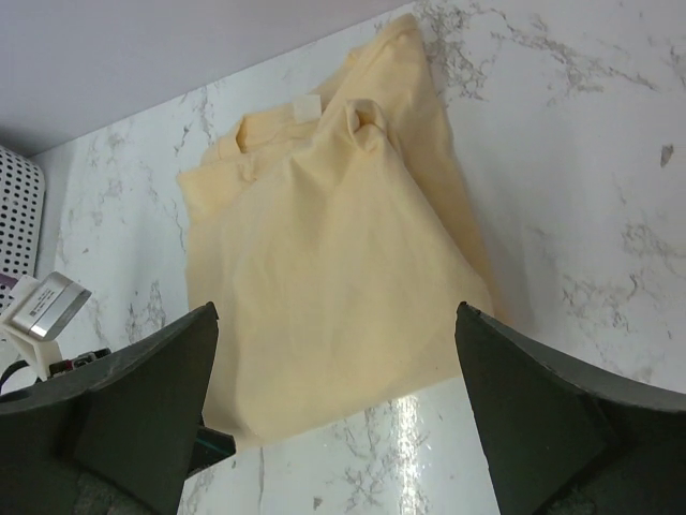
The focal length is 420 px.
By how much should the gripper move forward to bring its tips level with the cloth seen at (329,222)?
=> That'd be 5.3 in.
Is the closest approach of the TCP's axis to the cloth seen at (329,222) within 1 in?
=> no
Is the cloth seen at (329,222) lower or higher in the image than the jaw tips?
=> In the image, the cloth seen at (329,222) appears higher than the jaw tips.
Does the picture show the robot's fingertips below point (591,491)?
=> No.
